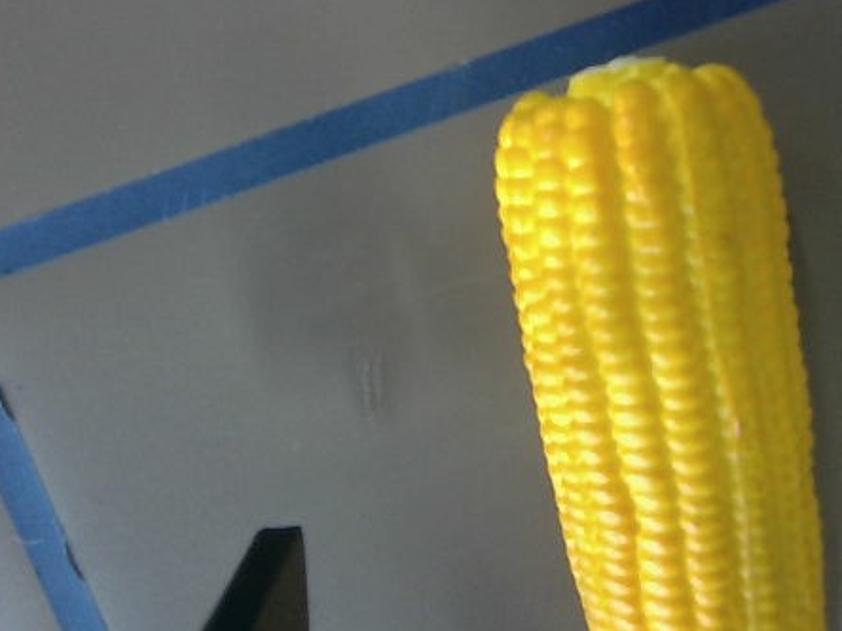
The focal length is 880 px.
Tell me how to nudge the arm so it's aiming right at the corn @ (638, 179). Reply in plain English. Translate 1.2 centimetres to the right and 6.7 centimetres up.
